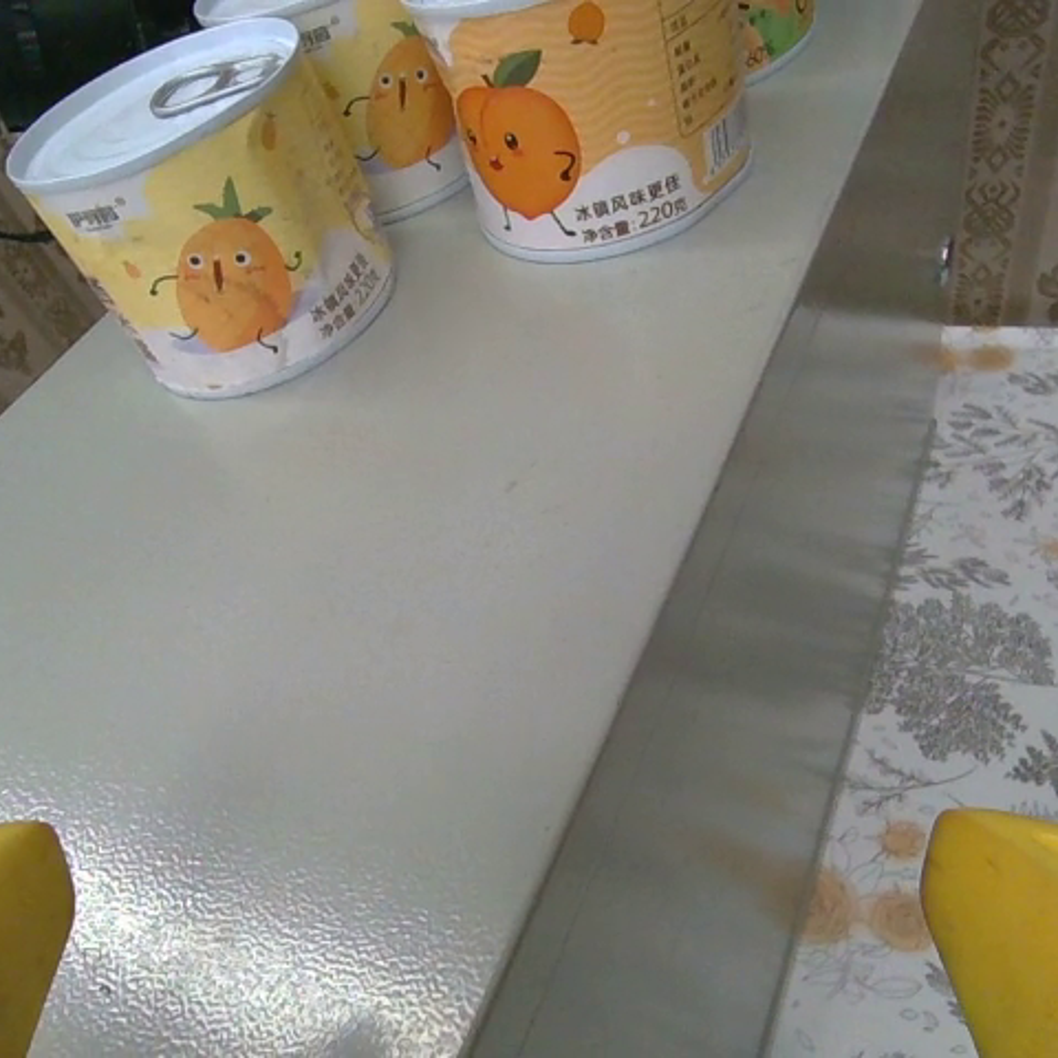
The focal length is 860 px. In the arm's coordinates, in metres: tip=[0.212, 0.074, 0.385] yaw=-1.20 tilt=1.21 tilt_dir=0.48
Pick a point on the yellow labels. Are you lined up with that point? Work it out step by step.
Yellow labels: pixel (228, 274)
Going straight down, the gripper lands at: (564, 945)
Error right in the picture ~ -0.059 m
Error up in the picture ~ 0.139 m
Picture right, in the arm's axes = (cos(yaw), sin(yaw)) = (cos(-1.20), sin(-1.20)) = (0.362, -0.932)
Picture up, in the arm's axes = (-sin(yaw), cos(yaw)) = (0.932, 0.362)
Move = error right * picture right + error up * picture up = -0.059 * (0.362, -0.932) + 0.139 * (0.932, 0.362) = (0.108, 0.105) m
Goal = tip + move = (0.212, 0.074) + (0.108, 0.105) = (0.320, 0.179) m
Distance to move = sqrt(0.108**2 + 0.105**2) = 0.151 m
Lined up (within 0.02 m)? 0.151 >= 0.02, so no
